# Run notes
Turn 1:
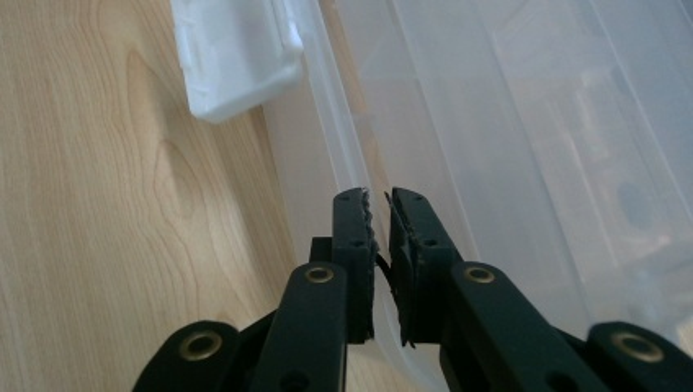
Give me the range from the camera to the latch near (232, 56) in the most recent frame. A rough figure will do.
0.14 m.
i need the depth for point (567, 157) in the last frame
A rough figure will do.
0.26 m.
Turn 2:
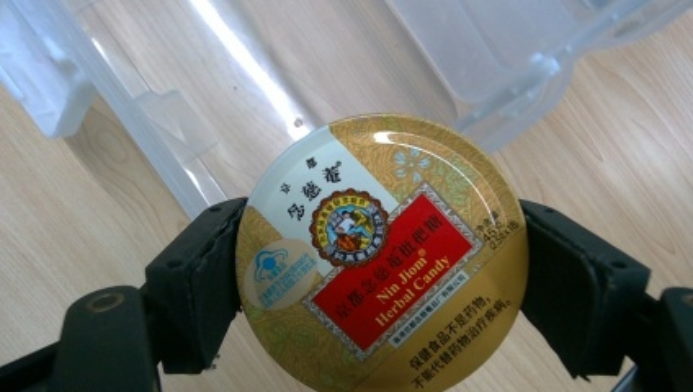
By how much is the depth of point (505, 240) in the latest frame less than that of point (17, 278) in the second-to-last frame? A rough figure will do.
0.07 m.
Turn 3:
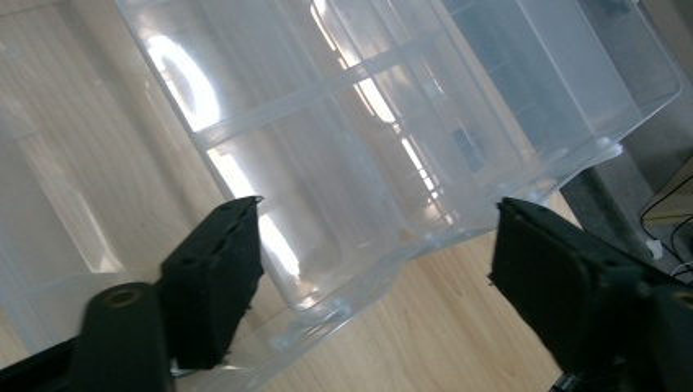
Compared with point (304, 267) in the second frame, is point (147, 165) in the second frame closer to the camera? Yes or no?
No.
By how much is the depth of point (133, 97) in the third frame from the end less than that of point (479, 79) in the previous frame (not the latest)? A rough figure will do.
0.08 m.
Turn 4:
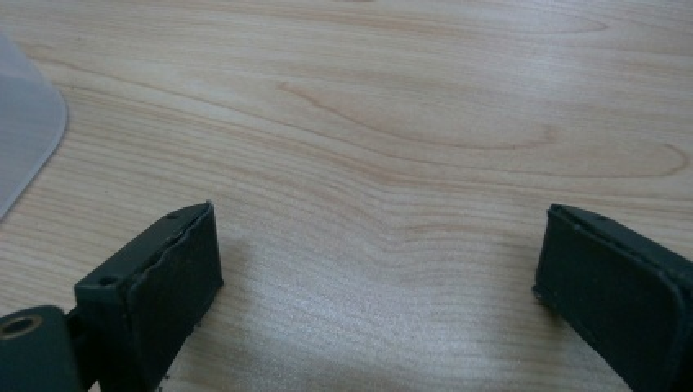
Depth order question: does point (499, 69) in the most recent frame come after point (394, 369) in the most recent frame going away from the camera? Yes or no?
Yes.
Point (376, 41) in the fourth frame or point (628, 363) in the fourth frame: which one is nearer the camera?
Point (628, 363) in the fourth frame.
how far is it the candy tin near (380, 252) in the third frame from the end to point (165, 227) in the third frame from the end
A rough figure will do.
0.19 m.
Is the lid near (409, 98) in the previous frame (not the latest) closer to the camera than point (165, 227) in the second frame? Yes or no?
No.
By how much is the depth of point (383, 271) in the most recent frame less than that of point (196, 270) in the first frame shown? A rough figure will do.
0.08 m.
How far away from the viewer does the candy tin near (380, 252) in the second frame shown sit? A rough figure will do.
0.08 m.
